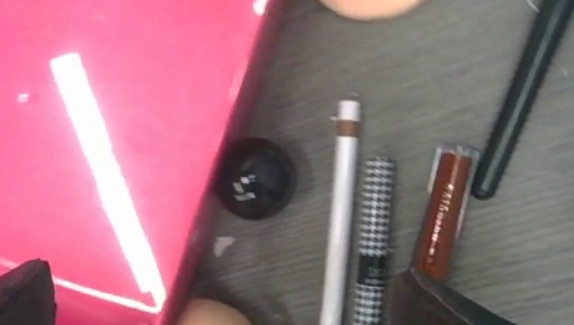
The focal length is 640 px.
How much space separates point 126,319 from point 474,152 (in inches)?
5.84

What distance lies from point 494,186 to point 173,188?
118mm

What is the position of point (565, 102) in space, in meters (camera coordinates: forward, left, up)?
(0.217, -0.090, 0.019)

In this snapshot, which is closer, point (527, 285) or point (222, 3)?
point (527, 285)

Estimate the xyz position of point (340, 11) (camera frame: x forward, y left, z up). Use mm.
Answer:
(243, -19, 56)

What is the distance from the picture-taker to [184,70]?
0.251 metres

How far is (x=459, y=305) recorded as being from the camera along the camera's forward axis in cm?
11.8

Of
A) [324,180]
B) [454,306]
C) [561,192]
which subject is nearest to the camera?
[454,306]

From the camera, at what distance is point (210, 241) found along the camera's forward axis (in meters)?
0.263

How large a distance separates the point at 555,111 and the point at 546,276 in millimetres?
54

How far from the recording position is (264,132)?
0.258 m

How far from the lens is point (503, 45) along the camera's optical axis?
0.227 meters

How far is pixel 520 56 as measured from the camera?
0.737ft

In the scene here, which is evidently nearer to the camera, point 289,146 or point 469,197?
point 469,197

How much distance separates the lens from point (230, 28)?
0.250 meters

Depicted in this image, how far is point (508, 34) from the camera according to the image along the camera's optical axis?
22.7cm

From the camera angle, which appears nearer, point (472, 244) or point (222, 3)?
point (472, 244)

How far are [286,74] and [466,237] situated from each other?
0.092 m

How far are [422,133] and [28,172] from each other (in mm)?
156

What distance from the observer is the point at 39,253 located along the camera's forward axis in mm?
257

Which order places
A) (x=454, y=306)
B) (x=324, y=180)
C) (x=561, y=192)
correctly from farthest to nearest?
1. (x=324, y=180)
2. (x=561, y=192)
3. (x=454, y=306)

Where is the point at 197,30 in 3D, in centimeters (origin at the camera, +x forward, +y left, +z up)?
(25.0, 3.5, 5.1)

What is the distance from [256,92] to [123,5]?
0.205 ft
